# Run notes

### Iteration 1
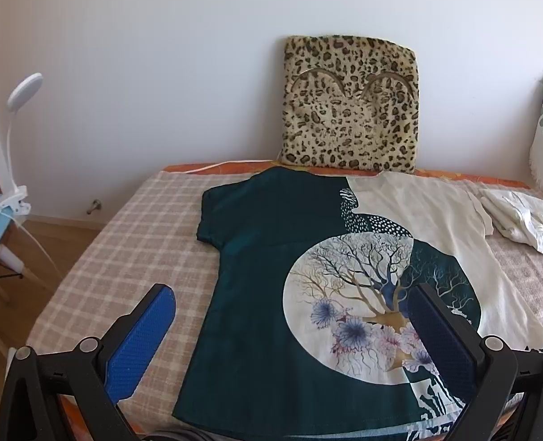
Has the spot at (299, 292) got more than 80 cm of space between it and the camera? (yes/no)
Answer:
no
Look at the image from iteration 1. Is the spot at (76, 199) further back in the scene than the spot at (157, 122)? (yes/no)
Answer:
yes

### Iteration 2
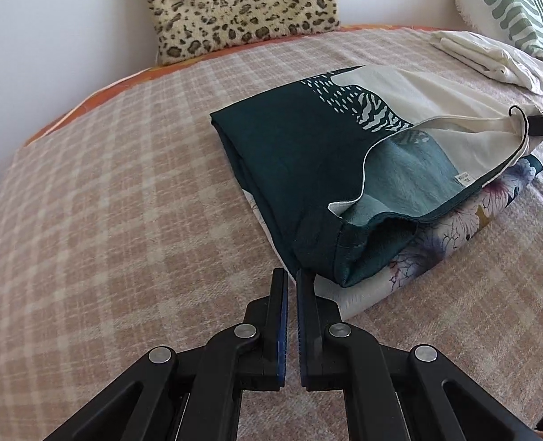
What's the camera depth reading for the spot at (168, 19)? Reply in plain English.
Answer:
Seen from the camera, the spot at (168, 19) lies at a depth of 37.5 cm.
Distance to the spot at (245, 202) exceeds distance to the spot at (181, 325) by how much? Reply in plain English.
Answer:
Measured from the camera, the spot at (245, 202) sits behind the spot at (181, 325) by 4.9 cm.
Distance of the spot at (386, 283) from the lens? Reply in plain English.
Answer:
From the viewpoint of this photo, the spot at (386, 283) is 14.2 cm away.

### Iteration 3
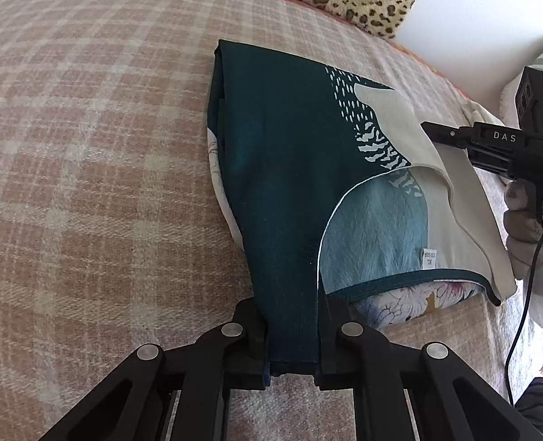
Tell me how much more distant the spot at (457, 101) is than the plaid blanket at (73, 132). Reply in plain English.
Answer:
Relative to the camera, the spot at (457, 101) is deeper than the plaid blanket at (73, 132) by 29.7 cm.
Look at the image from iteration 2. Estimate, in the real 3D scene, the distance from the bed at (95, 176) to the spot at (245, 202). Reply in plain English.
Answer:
The real-world distance between the bed at (95, 176) and the spot at (245, 202) is approximately 18.1 cm.
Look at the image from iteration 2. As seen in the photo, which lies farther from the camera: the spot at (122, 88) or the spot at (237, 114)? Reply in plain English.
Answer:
Comparing the spot at (122, 88) with the spot at (237, 114), the object at greater depth is the spot at (122, 88).
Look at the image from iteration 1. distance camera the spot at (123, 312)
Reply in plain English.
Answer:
The distance between the lens and the spot at (123, 312) is 34.2 cm.
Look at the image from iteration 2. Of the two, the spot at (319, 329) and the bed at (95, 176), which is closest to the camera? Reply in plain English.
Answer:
Of the bed at (95, 176) and the spot at (319, 329), the one nearer the lens is the spot at (319, 329).
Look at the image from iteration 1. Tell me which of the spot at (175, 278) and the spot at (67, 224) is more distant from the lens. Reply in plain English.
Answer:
Of the spot at (175, 278) and the spot at (67, 224), the more remote from the camera is the spot at (67, 224).
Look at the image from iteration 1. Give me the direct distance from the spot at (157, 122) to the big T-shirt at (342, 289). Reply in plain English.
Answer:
Between the spot at (157, 122) and the big T-shirt at (342, 289), the distance is 76.6 cm.
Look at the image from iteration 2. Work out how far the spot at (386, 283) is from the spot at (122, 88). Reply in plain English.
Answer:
The 3D distance between the spot at (386, 283) and the spot at (122, 88) comes to 49.6 cm.
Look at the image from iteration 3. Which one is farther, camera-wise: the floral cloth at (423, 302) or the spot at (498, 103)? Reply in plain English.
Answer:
In terms of distance to the camera, between the floral cloth at (423, 302) and the spot at (498, 103) the larger belongs to the spot at (498, 103).
